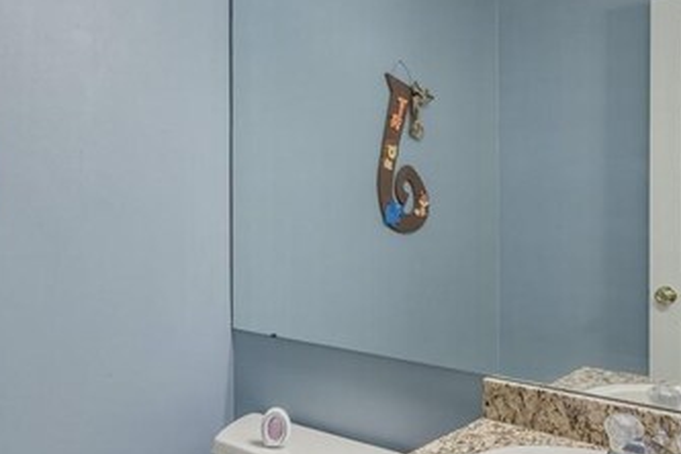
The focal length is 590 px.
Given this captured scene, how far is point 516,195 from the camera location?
126 cm

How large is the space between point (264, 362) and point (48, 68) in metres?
0.91

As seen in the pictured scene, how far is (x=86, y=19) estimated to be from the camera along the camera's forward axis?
1334mm

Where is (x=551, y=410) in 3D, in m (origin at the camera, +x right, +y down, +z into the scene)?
(0.39, 0.34, 1.13)

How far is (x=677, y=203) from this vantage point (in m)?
1.07

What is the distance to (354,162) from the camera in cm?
156

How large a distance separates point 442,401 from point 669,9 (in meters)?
0.84

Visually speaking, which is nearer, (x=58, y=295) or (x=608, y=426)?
(x=608, y=426)

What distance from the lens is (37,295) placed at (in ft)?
4.05

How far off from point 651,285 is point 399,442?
2.06 ft

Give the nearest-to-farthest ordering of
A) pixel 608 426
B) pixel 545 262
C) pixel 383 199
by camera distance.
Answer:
1. pixel 608 426
2. pixel 545 262
3. pixel 383 199

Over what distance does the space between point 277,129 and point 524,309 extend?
81cm

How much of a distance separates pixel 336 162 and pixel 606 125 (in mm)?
661

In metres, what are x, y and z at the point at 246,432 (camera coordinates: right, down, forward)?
(-0.23, 0.51, 1.41)

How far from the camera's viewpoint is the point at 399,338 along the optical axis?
1407 mm

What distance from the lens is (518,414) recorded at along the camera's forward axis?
117cm

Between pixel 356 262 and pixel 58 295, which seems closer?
pixel 58 295

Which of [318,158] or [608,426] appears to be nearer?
[608,426]

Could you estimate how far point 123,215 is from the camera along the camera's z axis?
4.56 ft

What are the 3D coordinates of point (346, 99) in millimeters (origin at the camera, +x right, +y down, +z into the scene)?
(8, -326, 1567)

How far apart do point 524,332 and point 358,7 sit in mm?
891

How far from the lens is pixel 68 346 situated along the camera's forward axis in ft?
4.20

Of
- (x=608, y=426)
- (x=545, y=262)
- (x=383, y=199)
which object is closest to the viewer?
(x=608, y=426)
